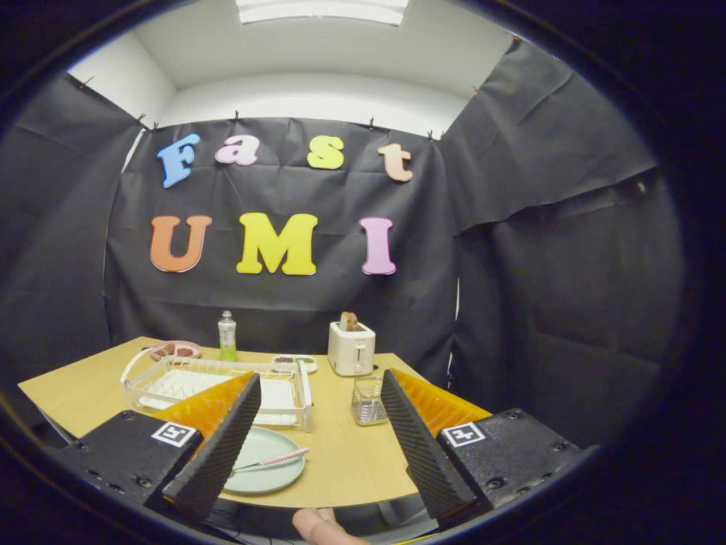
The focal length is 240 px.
Prompt: Give me the range from the camera to point (x=274, y=113). (in cm)
Response: 106.0

Prompt: How far away does the dish rack at (x=182, y=384) sit from the point where this was shot, in cm?
Response: 42.8

Prompt: Quick one: depth of point (x=233, y=108), in cm?
Response: 100.9

Prompt: Please determine how far apart point (x=247, y=163) and the dish rack at (x=182, y=384) are. (in cm)
Response: 109.6

Prompt: Camera-to-point (x=377, y=257) range, in cm?
Response: 110.8

Prompt: How far into the scene is point (x=436, y=328), counting from the camera, in cm?
Response: 113.8

Prompt: how far is point (x=377, y=257) from point (x=436, y=328) in real life
(in cm)
Response: 49.0

